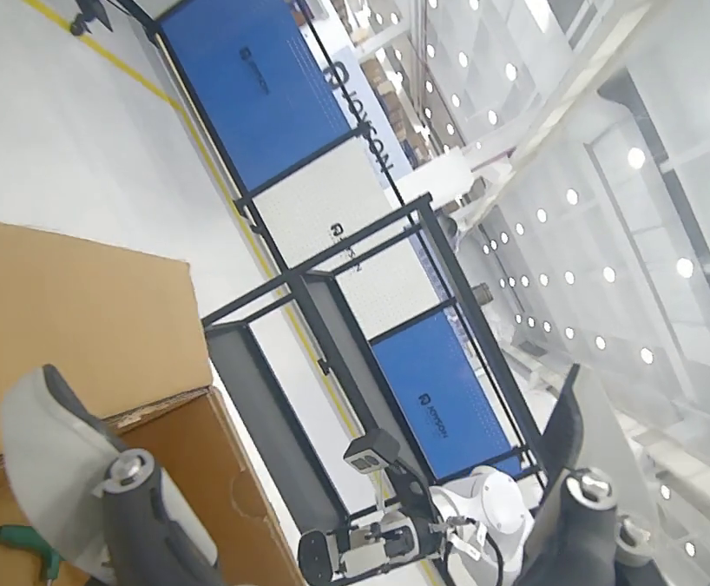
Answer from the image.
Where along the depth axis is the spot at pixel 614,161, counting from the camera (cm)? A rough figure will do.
486 centimeters.

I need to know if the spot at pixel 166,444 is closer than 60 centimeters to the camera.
Yes.

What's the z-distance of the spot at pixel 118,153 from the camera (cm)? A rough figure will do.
210 centimeters.

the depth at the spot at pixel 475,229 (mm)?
6298 millimeters.

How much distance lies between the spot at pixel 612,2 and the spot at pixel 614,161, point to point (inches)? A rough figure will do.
65 inches.

